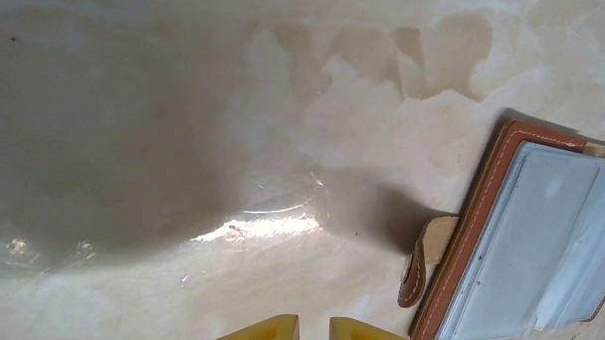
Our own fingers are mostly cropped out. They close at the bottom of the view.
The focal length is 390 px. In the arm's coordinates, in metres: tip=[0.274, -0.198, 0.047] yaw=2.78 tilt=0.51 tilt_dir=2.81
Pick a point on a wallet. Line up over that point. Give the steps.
Wallet: at (533, 254)
Going straight down, the gripper lands at: (260, 260)
Gap right in the picture ~ 0.124 m
Gap up in the picture ~ -0.029 m
Picture right, in the arm's axes = (cos(yaw), sin(yaw)) = (cos(2.78), sin(2.78)) = (-0.935, 0.354)
Picture up, in the arm's axes = (-sin(yaw), cos(yaw)) = (-0.354, -0.935)
Move = gap right * picture right + gap up * picture up = 0.124 * (-0.935, 0.354) + (-0.029) * (-0.354, -0.935) = (-0.106, 0.071) m
Target = tip + move = (0.274, -0.198) + (-0.106, 0.071) = (0.168, -0.127) m
Length of the move = sqrt((-0.106)**2 + 0.071**2) = 0.128 m
Already lined up (within 0.02 m)? 0.128 >= 0.02, so no
